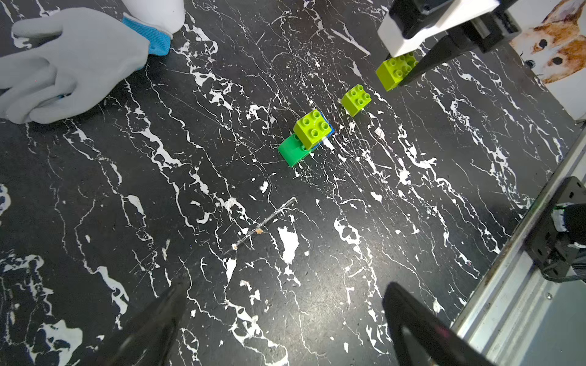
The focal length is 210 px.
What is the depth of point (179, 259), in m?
0.230
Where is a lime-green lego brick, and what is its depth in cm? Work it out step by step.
Position in the image: (357, 98)
Endpoints: (348, 91), (363, 108)
Size in the image = √((363 - 348)² + (108 - 91)²) = 23 px
Actual size ≈ 3.1 cm
Distance = focal length · actual size / size in the image = 210 · 3.1 / 23 = 28.3 cm
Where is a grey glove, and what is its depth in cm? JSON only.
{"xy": [80, 64], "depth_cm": 23.0}
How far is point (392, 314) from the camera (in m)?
0.090
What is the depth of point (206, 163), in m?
0.260
